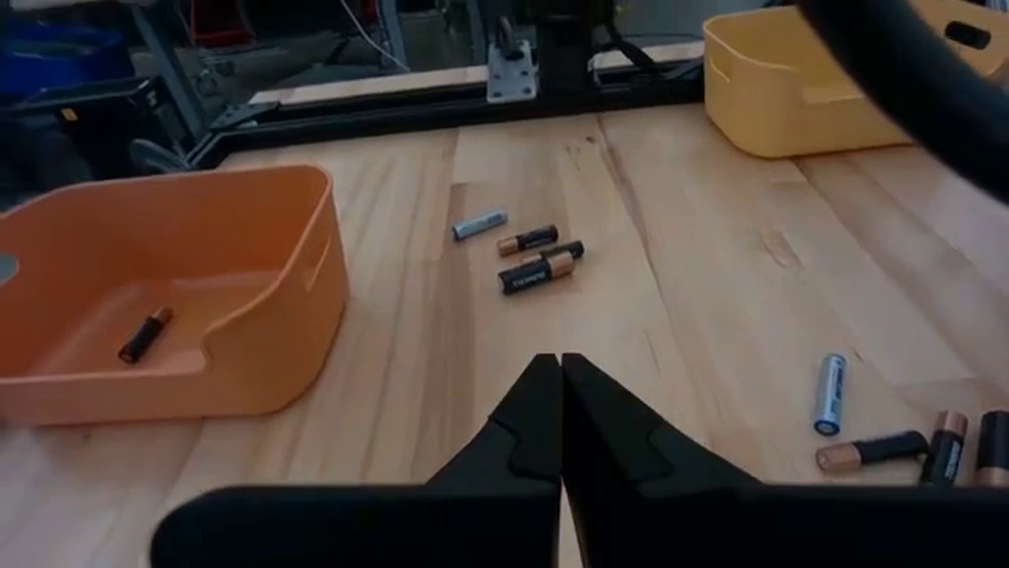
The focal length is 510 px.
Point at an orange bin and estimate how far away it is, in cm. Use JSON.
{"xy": [212, 245], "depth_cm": 35.3}
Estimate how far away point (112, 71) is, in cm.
264.2
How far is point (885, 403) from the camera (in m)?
0.237
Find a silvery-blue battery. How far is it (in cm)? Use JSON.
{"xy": [836, 365], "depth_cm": 24.6}
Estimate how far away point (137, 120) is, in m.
1.916
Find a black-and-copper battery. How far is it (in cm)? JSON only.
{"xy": [134, 347], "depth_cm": 30.8}
